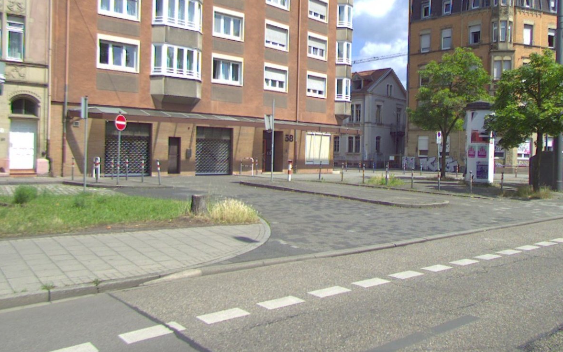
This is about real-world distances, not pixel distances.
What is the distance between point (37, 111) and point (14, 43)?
325 cm

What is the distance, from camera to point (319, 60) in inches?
1338

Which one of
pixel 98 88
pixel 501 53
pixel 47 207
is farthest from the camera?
pixel 501 53

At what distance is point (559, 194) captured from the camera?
62.7ft

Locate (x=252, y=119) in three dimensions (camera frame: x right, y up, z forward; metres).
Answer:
(-1.76, 3.35, 29.19)

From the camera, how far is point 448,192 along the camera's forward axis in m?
19.4

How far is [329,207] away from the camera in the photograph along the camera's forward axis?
13932 mm

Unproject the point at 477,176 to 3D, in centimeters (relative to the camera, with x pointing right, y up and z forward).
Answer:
(969, -3, 2304)

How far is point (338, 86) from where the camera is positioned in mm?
37934

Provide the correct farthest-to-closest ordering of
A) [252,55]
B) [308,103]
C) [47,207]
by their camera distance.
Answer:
[308,103] → [252,55] → [47,207]

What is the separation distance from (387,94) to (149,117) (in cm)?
3639

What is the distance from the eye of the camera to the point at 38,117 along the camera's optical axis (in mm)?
23089

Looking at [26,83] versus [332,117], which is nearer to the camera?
[26,83]

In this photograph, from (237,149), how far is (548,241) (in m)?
22.4

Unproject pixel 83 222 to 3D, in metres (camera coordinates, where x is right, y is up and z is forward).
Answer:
(-3.78, -0.85, 9.36)

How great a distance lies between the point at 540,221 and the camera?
1228cm

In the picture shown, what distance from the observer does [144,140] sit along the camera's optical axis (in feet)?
98.6

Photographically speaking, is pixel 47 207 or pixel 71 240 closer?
pixel 71 240

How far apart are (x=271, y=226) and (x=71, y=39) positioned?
18.4m

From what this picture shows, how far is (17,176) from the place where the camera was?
2272cm

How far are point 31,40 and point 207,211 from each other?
17.4 m

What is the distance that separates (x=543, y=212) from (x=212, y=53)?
20239mm

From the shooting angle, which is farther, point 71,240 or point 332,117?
point 332,117
